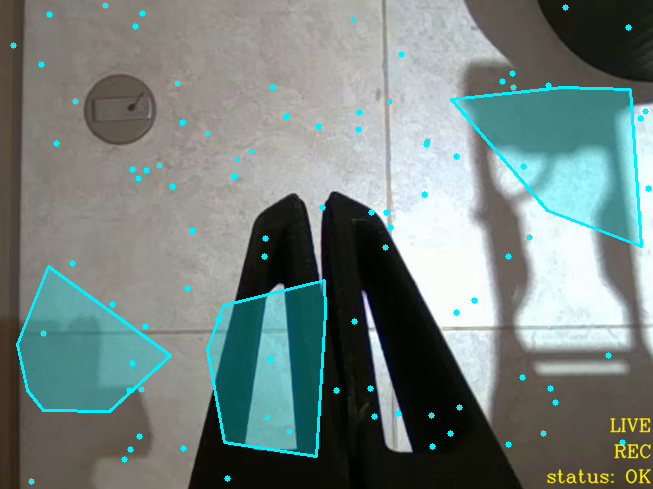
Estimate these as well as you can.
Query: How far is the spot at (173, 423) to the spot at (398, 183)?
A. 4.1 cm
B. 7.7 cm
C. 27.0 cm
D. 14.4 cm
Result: C
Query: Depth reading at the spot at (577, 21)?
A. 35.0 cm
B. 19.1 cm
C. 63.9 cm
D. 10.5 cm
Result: C
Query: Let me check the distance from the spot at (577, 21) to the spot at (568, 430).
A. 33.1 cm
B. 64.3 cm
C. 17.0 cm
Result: A
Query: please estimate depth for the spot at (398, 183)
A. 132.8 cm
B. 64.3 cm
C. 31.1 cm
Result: B
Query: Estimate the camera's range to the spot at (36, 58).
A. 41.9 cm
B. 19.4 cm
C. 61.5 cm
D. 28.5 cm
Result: C
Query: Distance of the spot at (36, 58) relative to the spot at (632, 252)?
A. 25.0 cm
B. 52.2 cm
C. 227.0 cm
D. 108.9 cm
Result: B
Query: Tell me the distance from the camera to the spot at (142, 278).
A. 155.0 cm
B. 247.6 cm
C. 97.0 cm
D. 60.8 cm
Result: D
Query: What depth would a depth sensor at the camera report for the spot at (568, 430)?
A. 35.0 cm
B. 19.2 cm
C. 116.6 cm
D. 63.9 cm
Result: D
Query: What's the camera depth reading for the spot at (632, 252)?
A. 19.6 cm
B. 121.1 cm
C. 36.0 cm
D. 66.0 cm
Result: D
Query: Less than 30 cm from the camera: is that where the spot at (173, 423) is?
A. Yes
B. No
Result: B
